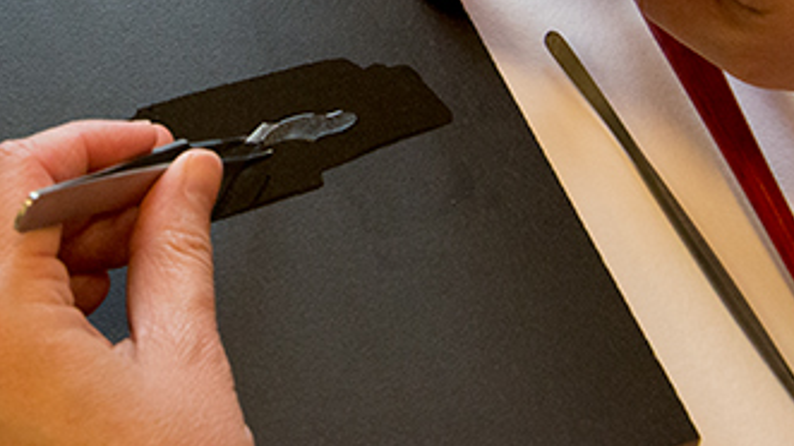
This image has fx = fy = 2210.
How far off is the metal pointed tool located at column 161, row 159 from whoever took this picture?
61.4 cm.
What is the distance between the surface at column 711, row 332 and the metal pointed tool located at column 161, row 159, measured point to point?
17.3 cm.
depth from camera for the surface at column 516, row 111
67.5 cm.
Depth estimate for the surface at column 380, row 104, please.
67.4 cm.
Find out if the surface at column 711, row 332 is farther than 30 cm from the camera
Yes.
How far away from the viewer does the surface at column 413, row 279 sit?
64.4 cm.
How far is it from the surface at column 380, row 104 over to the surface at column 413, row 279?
5.8 cm.
